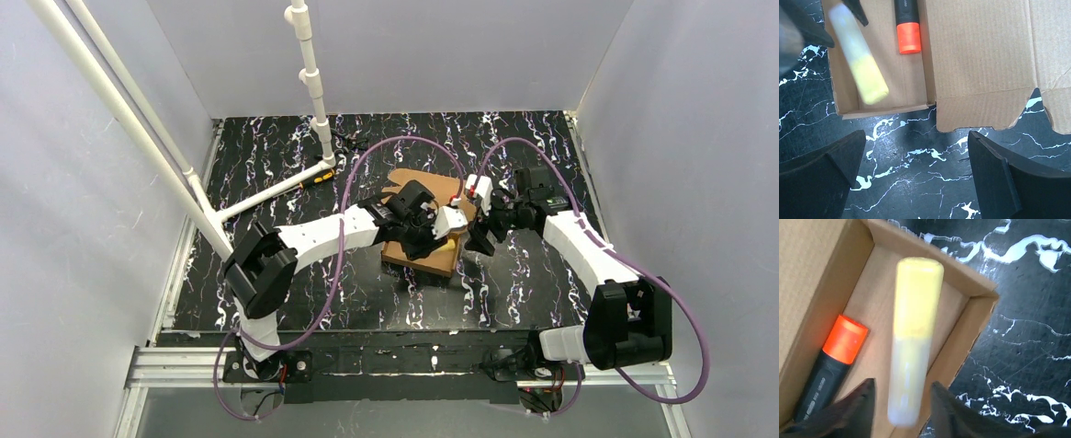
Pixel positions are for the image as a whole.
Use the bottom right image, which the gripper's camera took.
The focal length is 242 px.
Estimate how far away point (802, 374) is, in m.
0.19
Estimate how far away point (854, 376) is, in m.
0.21
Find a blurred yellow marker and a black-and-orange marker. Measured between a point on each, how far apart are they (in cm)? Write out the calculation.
Blurred yellow marker: pixel (913, 331), depth ≈ 12.8 cm
Black-and-orange marker: pixel (836, 364), depth ≈ 19.6 cm
Difference in the image plane ≈ 6.4 cm
Depth difference = 19.6 − 12.8 = 6.8 cm
Total distance = √(difference in the image plane² + depth difference²) = √(6.4² + 6.8²) = 9.3 cm
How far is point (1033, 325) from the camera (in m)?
0.20
